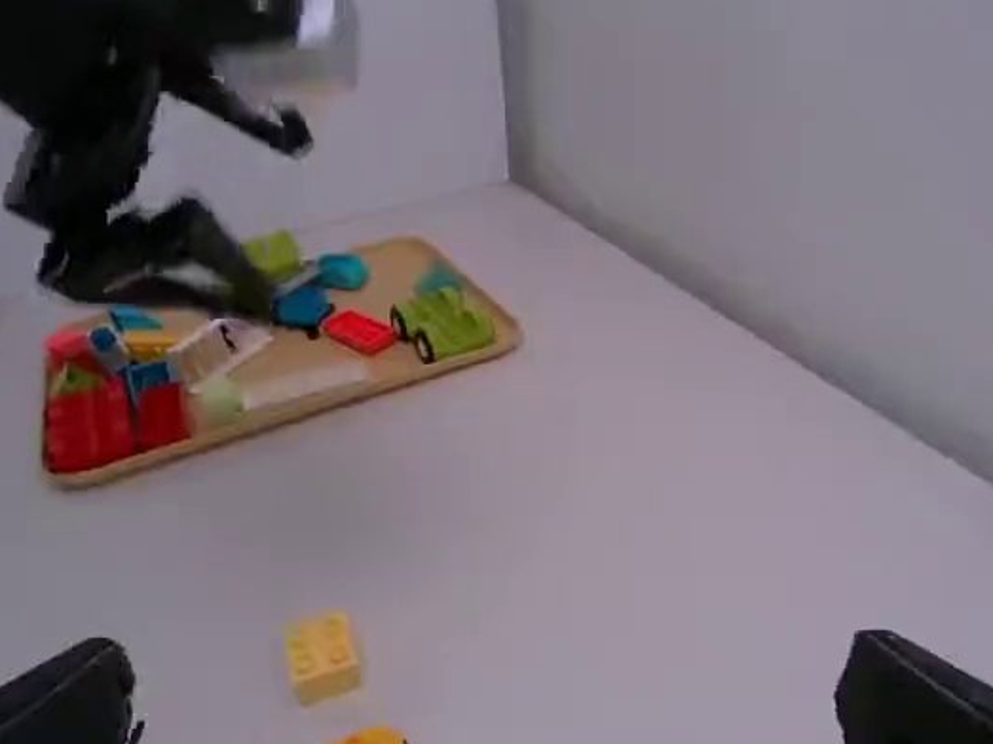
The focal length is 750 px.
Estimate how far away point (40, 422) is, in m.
0.588
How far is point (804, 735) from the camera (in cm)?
32.8
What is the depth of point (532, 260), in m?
0.764
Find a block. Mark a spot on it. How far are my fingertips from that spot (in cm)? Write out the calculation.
Where the fingertips would meet: at (489, 676), depth ≈ 9.5 cm
Block: at (323, 661), depth ≈ 36.0 cm
Forward = object depth - fingertip depth = 36.0 - 9.5 = 26.5 cm
Right of the fingertips ≈ -7.9 cm
Down from the fingertips ≈ 9.0 cm
Total distance = √(forward² + right² + down²) = √(26.5² + (-7.9)² + 9.0²) = 29.1 cm
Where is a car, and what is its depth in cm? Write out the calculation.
Location: (441, 323)
Edge pixels: (400, 337), (483, 310)
Span in pixels = √((483 - 400)² + (337 - 310)²) = 87 px
Physical span ≈ 7.5 cm
Distance from the camera = focal length · physical span / span in pixels = 750 · 7.5 / 87 = 64.7 cm
